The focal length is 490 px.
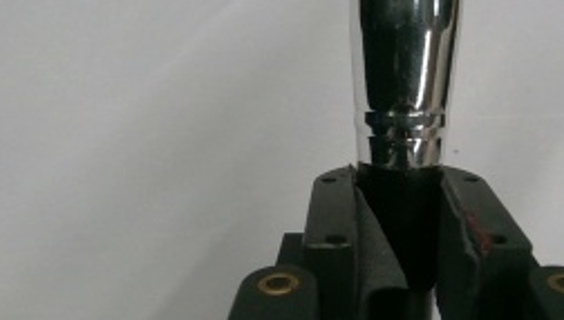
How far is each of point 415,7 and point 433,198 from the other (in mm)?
32

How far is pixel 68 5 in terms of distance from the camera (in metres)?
0.22

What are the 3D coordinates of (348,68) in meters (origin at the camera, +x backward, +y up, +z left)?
(-0.203, 0.038, -0.028)

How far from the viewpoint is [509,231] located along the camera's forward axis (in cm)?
6.5

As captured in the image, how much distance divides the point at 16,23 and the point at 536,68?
8.54 inches

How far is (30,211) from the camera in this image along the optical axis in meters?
0.18

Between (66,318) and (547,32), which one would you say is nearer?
(66,318)

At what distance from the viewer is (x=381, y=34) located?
0.08m

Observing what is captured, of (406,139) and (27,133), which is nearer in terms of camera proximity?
(406,139)

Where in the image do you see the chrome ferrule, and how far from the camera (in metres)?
(408, 52), 0.076 metres

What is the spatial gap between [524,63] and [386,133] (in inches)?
6.07

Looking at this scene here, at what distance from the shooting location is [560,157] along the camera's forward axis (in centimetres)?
18.3

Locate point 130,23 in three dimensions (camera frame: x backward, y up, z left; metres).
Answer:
(-0.214, 0.056, 0.061)

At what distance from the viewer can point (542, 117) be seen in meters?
0.19

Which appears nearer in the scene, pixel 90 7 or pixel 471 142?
pixel 471 142

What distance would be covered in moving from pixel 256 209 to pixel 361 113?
0.11 meters

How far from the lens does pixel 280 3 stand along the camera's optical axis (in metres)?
0.21

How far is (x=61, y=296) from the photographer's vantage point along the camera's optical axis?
17.3cm
